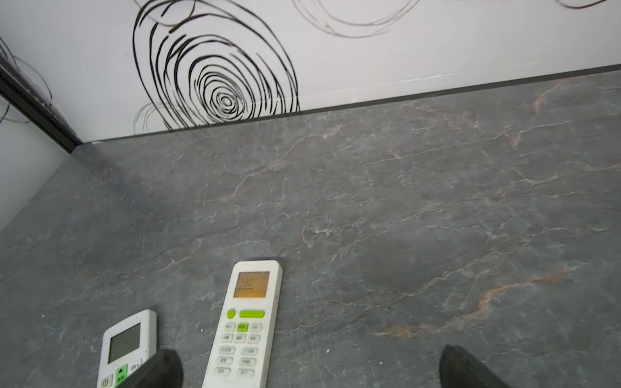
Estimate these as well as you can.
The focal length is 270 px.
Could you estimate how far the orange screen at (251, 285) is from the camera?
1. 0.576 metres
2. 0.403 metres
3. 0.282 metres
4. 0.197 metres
3
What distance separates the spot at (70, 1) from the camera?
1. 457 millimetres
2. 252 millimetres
1
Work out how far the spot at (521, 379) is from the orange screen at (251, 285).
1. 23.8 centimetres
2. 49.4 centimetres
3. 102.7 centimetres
1
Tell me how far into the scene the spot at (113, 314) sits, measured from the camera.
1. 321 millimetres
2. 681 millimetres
1
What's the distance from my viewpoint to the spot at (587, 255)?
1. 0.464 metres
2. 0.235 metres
2
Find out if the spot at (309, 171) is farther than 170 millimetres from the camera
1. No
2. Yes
2
